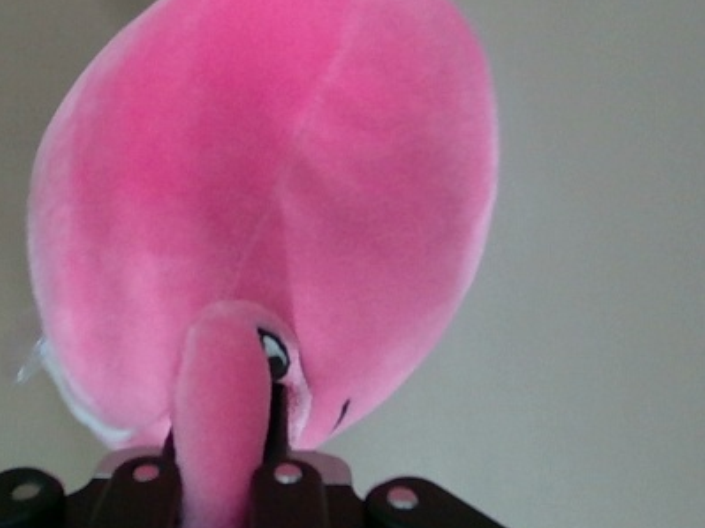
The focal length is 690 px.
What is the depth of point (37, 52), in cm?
38.2
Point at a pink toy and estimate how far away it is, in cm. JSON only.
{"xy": [265, 170], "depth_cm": 16.4}
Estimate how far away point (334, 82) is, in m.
0.17
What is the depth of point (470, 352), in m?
0.47
